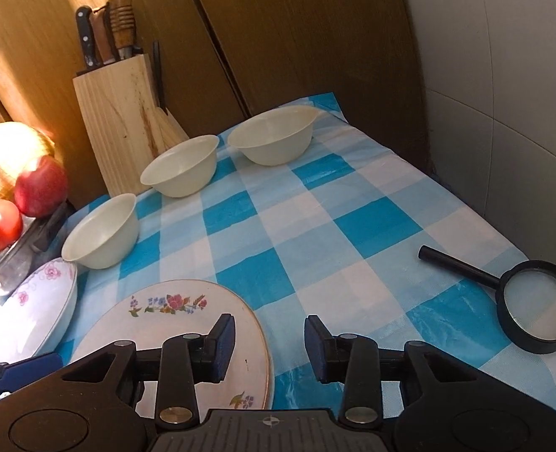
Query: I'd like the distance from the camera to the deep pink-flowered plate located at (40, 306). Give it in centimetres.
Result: 32
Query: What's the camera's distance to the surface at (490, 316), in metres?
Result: 0.16
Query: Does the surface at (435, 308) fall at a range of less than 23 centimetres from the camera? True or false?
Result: true
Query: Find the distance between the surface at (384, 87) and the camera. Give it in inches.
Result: 22
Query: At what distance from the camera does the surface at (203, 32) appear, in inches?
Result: 17
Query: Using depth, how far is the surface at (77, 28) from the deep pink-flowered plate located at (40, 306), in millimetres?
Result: 426
